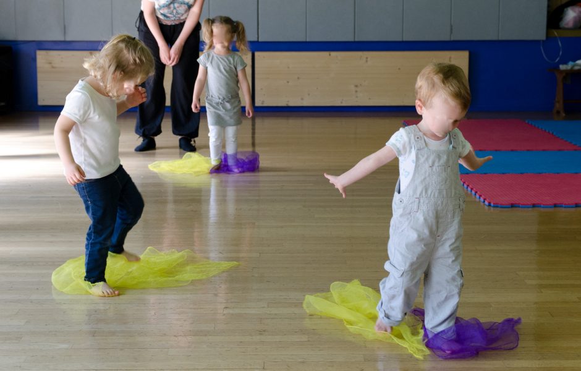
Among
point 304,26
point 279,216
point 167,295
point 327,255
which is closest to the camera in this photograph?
point 167,295

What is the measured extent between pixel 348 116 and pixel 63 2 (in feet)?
11.9

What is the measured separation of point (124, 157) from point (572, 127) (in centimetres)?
437

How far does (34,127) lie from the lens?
755cm

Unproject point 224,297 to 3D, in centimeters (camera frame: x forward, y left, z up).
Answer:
(275, 24, -41)

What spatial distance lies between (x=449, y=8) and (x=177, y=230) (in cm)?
628

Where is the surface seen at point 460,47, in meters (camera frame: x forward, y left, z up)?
(9.11, -2.06, 1.68)

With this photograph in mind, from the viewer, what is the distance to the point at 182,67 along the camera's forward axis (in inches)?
226

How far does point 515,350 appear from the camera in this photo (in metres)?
2.32

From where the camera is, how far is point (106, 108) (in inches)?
106

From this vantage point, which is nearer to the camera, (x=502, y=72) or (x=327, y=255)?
(x=327, y=255)

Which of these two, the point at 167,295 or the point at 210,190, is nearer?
the point at 167,295

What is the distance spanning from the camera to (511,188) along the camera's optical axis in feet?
15.0

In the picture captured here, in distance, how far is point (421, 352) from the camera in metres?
2.28

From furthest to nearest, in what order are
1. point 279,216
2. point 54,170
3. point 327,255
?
point 54,170 → point 279,216 → point 327,255

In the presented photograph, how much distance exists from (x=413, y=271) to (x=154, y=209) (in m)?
2.12

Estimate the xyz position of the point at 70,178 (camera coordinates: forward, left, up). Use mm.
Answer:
(2533, 745, 24)

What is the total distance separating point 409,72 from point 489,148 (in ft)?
10.2

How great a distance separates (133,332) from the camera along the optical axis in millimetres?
2430

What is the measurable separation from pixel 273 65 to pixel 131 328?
6844 mm

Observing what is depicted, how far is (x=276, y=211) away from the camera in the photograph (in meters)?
4.05

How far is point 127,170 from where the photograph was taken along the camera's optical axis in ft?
17.1

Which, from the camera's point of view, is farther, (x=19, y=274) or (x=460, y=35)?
(x=460, y=35)
